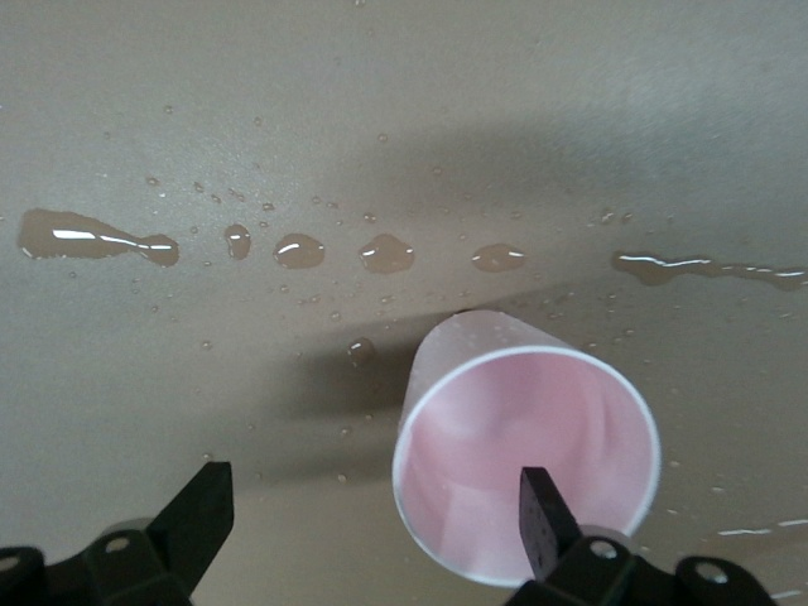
Fingertips to the pink cup, what's the distance in mm?
79
